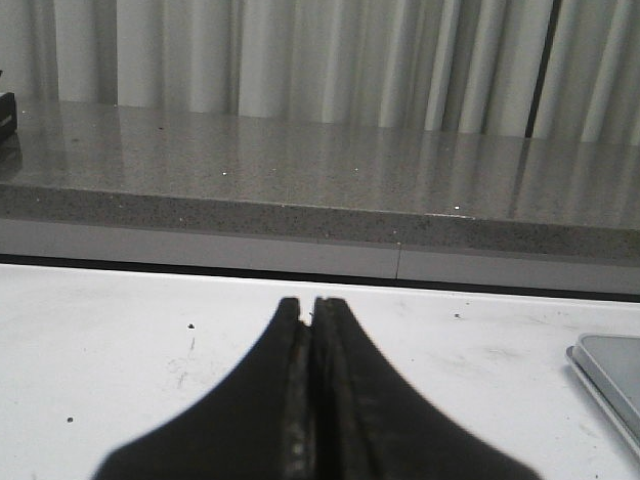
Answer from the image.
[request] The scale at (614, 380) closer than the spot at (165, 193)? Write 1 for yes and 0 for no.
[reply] 1
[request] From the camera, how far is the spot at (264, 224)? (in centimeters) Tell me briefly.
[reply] The depth of the spot at (264, 224) is 57.5 cm.
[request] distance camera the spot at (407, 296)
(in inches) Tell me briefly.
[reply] The spot at (407, 296) appears at a camera distance of 23.2 in.
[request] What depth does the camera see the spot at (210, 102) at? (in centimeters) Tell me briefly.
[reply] From where the picture was taken, the spot at (210, 102) is about 103.5 cm away.
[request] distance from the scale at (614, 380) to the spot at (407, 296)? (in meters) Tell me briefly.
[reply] Between the scale at (614, 380) and the spot at (407, 296), the distance is 0.231 m.
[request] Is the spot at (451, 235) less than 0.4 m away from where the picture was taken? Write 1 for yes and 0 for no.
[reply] 0
